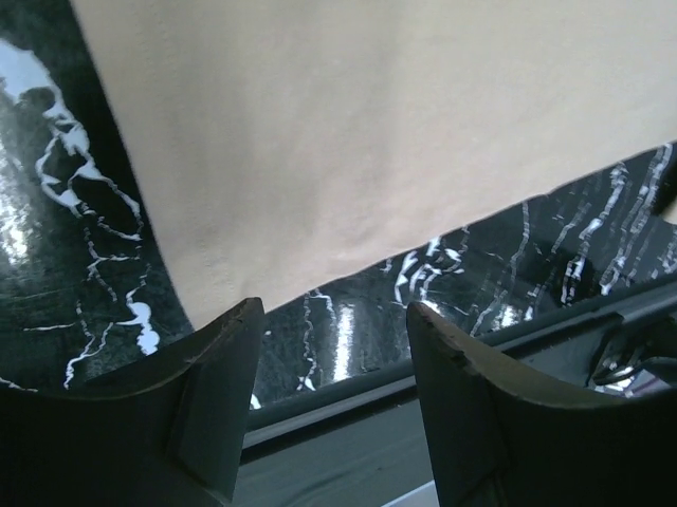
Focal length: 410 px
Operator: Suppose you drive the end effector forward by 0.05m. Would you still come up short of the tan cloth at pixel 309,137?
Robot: yes
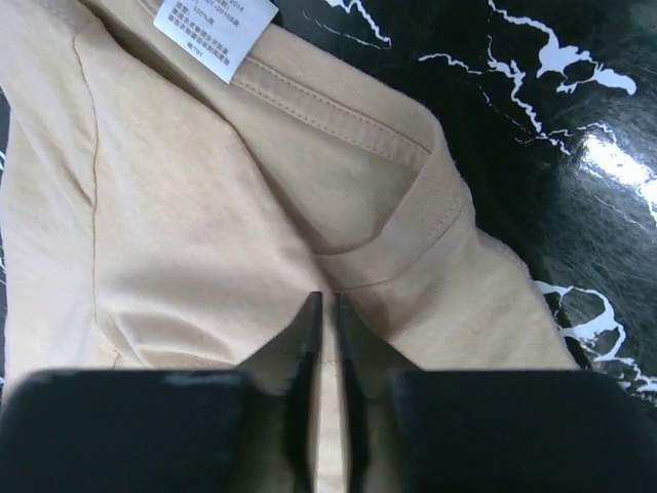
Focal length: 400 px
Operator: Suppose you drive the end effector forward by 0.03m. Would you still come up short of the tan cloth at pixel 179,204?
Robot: yes
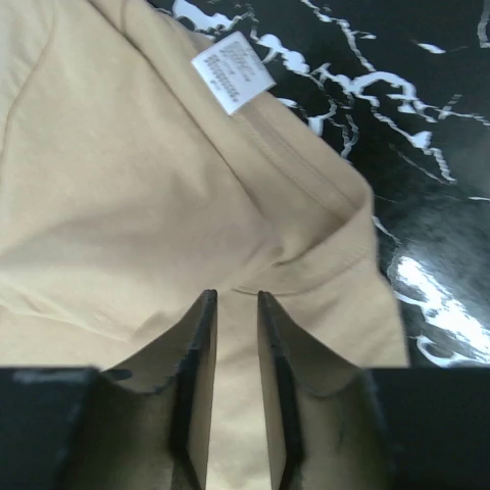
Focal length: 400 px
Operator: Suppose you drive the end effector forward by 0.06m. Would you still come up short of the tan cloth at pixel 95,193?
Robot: yes
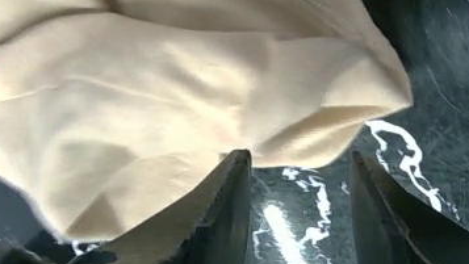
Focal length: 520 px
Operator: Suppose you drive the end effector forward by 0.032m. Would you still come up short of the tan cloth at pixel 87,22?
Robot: yes
